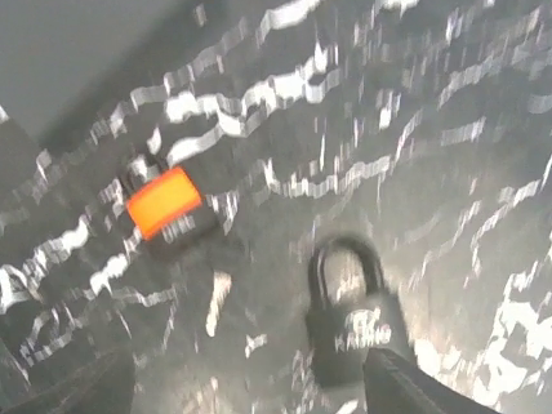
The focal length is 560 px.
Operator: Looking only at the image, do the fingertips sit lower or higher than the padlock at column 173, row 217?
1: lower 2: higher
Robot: 1
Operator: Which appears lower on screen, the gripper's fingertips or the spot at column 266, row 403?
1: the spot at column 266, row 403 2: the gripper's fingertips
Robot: 1
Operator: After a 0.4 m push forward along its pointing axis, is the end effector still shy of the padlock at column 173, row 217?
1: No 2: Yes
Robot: 1
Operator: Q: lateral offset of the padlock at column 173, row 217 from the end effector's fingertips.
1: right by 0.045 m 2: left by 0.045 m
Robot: 2
